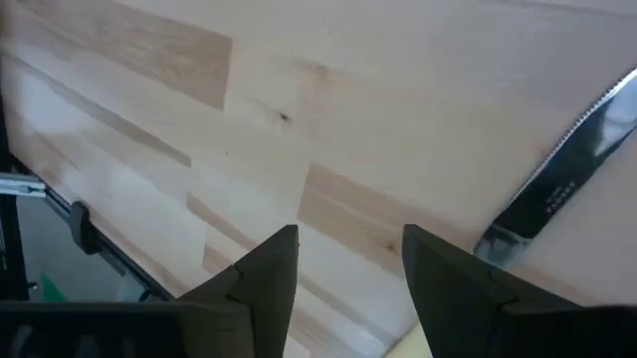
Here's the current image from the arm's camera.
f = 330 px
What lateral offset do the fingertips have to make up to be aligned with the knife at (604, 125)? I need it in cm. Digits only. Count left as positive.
-9.1
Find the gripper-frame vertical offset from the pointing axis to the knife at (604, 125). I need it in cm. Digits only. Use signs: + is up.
3.4
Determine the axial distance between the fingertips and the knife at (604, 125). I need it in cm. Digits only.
1.9
